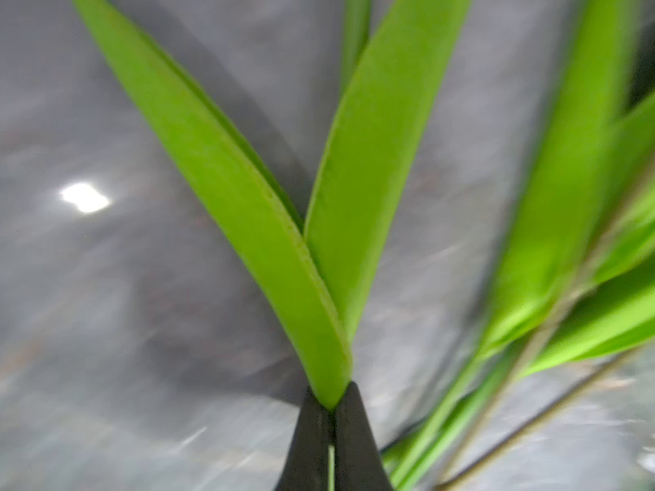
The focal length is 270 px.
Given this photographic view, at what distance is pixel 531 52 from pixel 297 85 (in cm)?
6.3

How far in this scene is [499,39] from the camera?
0.07 meters

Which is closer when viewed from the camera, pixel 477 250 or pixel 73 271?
pixel 73 271

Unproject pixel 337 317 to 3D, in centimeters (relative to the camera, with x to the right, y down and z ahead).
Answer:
(0.3, 1.8, 7.5)

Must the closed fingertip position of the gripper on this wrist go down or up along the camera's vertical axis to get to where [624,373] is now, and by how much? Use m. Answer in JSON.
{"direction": "down", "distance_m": 0.019}

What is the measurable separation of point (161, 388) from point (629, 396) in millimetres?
256

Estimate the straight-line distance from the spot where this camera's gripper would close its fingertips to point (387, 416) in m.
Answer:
0.04

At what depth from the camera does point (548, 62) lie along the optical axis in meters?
0.07

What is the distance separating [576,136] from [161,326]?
12.3cm

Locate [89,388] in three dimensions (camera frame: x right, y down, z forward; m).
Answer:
(-0.064, 0.036, 0.074)

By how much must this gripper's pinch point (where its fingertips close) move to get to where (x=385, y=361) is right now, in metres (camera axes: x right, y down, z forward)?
(0.022, -0.010, 0.005)

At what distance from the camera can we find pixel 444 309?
100 millimetres

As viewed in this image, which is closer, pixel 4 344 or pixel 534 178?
pixel 4 344

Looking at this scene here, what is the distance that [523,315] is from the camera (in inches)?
3.59

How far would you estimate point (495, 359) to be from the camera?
0.12 metres

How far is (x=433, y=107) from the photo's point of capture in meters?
0.07

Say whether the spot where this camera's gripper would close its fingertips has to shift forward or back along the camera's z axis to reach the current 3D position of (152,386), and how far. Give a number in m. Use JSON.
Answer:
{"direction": "back", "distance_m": 0.017}

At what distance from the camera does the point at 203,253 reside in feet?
0.23

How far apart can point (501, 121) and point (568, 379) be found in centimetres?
14.0

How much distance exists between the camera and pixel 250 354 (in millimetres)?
84

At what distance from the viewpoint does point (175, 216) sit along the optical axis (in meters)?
0.06

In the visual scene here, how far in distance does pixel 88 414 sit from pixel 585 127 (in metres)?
0.15

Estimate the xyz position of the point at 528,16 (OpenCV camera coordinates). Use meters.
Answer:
(0.050, -0.054, 0.069)

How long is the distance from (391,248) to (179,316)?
0.204 ft

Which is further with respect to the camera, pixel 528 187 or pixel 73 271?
pixel 528 187
